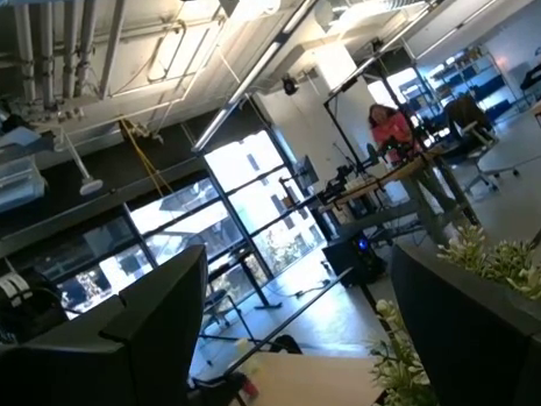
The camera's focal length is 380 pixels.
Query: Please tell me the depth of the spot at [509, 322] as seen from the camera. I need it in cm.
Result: Roughly 6 centimeters from the viewpoint.
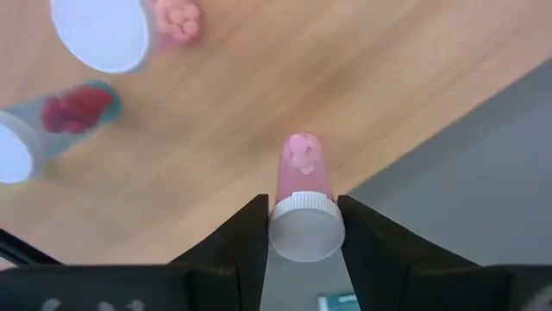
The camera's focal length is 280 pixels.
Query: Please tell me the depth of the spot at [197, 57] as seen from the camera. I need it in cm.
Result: Roughly 14 centimeters from the viewpoint.
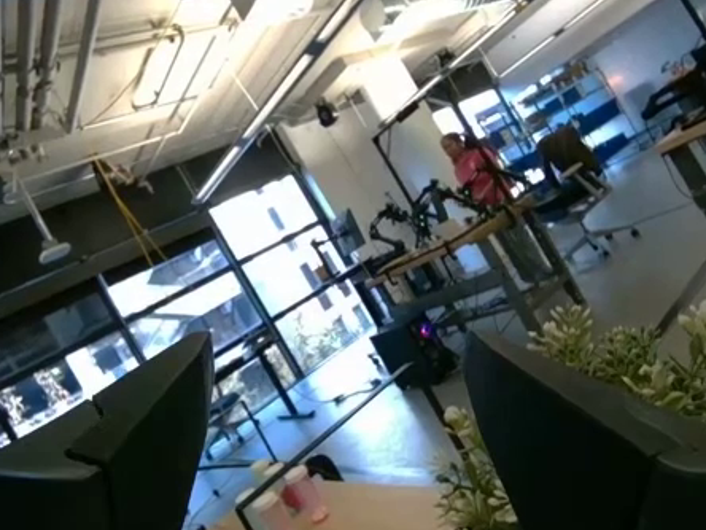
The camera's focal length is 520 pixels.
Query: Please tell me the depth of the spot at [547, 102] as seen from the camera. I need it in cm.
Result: Roughly 471 centimeters from the viewpoint.
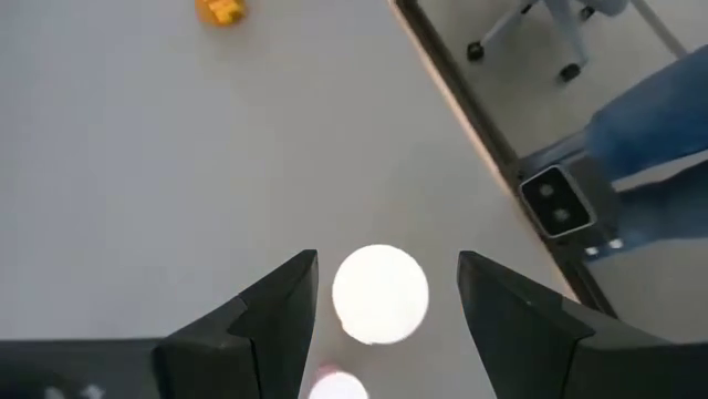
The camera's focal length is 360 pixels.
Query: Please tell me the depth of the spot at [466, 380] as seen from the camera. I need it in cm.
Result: Roughly 22 centimeters from the viewpoint.
